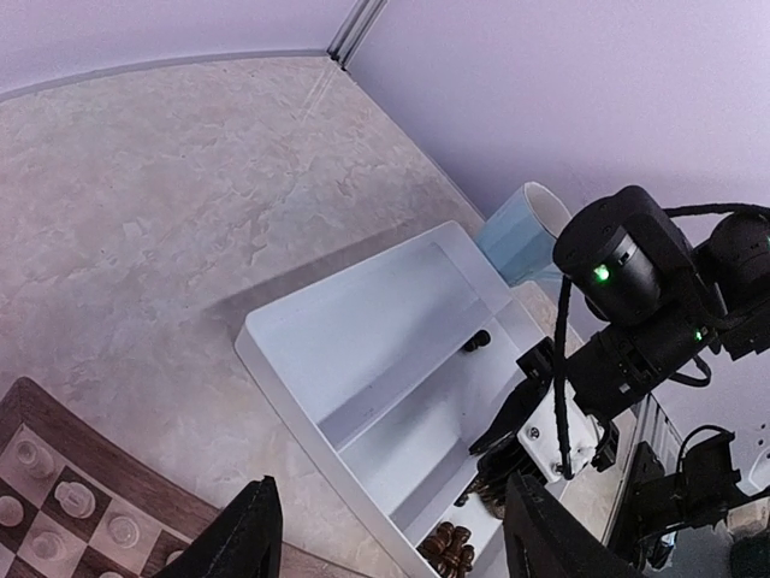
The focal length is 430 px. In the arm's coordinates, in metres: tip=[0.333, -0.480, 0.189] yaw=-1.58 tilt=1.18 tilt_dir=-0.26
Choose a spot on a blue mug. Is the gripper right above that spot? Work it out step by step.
Blue mug: at (517, 240)
Spot straight below the gripper: (238, 533)
Offset right in the picture ≈ 0.208 m
Offset up in the picture ≈ 0.266 m
Picture right, in the arm's axes = (cos(yaw), sin(yaw)) = (cos(-1.58), sin(-1.58)) = (-0.009, -1.000)
Picture up, in the arm's axes = (-sin(yaw), cos(yaw)) = (1.000, -0.009)
Move = offset right × picture right + offset up × picture up = 0.208 × (-0.009, -1.000) + 0.266 × (1.000, -0.009) = (0.264, -0.210) m
New position = tip + move = (0.333, -0.480) + (0.264, -0.210) = (0.597, -0.690) m
Length of the move = √(0.264² + (-0.210)²) = 0.337 m
Lined up (within 0.02 m)? 0.337 ≥ 0.02, so no
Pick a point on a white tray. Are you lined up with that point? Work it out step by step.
White tray: at (356, 360)
Spot straight below the gripper: (238, 533)
Offset right in the picture ≈ 0.075 m
Offset up in the picture ≈ 0.140 m
Picture right, in the arm's axes = (cos(yaw), sin(yaw)) = (cos(-1.58), sin(-1.58)) = (-0.009, -1.000)
Picture up, in the arm's axes = (-sin(yaw), cos(yaw)) = (1.000, -0.009)
Move = offset right × picture right + offset up × picture up = 0.075 × (-0.009, -1.000) + 0.140 × (1.000, -0.009) = (0.139, -0.076) m
New position = tip + move = (0.333, -0.480) + (0.139, -0.076) = (0.472, -0.556) m
Length of the move = √(0.139² + (-0.076)²) = 0.158 m
Lined up (within 0.02 m)? 0.158 ≥ 0.02, so no
